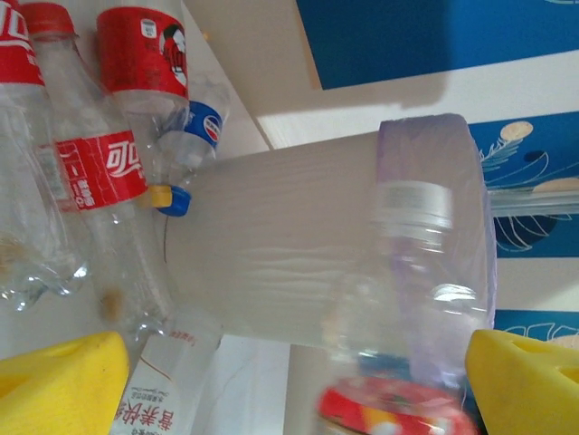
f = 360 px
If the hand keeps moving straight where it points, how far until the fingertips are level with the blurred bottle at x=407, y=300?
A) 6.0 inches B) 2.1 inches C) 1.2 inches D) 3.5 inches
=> A
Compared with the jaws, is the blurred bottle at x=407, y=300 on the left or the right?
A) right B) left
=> A
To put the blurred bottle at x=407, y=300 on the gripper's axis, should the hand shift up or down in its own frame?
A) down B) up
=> A
